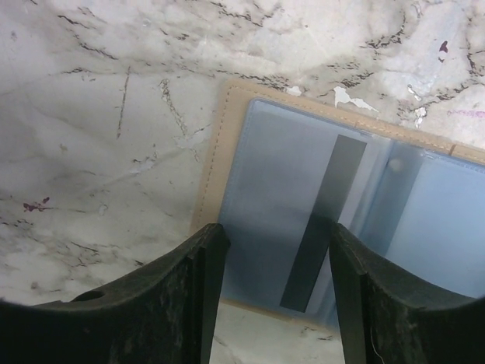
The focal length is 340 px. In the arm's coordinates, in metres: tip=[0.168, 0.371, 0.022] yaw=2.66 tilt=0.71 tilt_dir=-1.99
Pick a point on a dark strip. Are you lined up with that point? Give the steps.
Dark strip: pixel (348, 147)
Where the gripper would land if it went straight down: (277, 226)
Gap right in the image ≈ 0.032 m
Gap up in the image ≈ 0.037 m
Image right, in the arm's axes = (cos(yaw), sin(yaw)) = (cos(2.66), sin(2.66)) = (-0.886, 0.463)
Image up, in the arm's axes = (-sin(yaw), cos(yaw)) = (-0.463, -0.886)
Move = gap right · image right + gap up · image up = 0.032 · (-0.886, 0.463) + 0.037 · (-0.463, -0.886) = (-0.045, -0.018) m
Goal = tip + move = (0.168, 0.371) + (-0.045, -0.018) = (0.123, 0.353) m
Length of the move = √((-0.045)² + (-0.018)²) = 0.048 m
Lined up (within 0.02 m)? 0.048 ≥ 0.02, so no
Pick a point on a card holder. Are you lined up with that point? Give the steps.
Card holder: pixel (454, 210)
Where the gripper would land if it went straight down: (277, 226)
Gap right in the image ≈ 0.079 m
Gap up in the image ≈ 0.009 m
Image right, in the arm's axes = (cos(yaw), sin(yaw)) = (cos(2.66), sin(2.66)) = (-0.886, 0.463)
Image up, in the arm's axes = (-sin(yaw), cos(yaw)) = (-0.463, -0.886)
Move = gap right · image right + gap up · image up = 0.079 · (-0.886, 0.463) + 0.009 · (-0.463, -0.886) = (-0.074, 0.029) m
Goal = tip + move = (0.168, 0.371) + (-0.074, 0.029) = (0.094, 0.400) m
Length of the move = √((-0.074)² + 0.029²) = 0.079 m
Lined up (within 0.02 m)? 0.079 ≥ 0.02, so no
